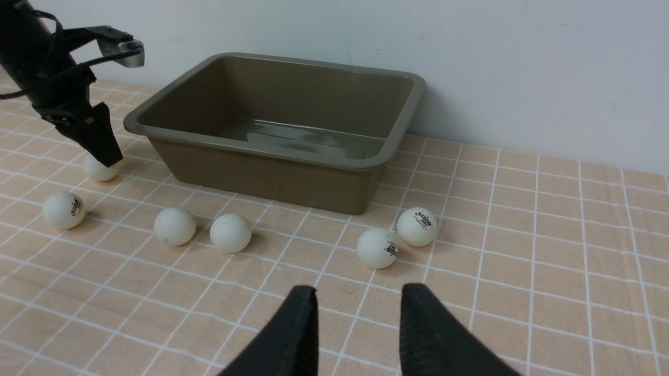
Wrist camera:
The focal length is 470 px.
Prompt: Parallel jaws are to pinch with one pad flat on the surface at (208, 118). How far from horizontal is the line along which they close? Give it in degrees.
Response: 9 deg

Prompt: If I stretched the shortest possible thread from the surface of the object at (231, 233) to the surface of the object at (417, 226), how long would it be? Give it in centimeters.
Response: 14.9 cm

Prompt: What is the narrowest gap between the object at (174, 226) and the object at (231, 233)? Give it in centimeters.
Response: 2.7 cm

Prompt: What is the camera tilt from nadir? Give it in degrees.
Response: 54 deg

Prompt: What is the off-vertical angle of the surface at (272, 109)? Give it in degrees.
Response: 3 deg

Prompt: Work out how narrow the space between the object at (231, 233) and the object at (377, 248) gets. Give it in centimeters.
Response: 11.1 cm

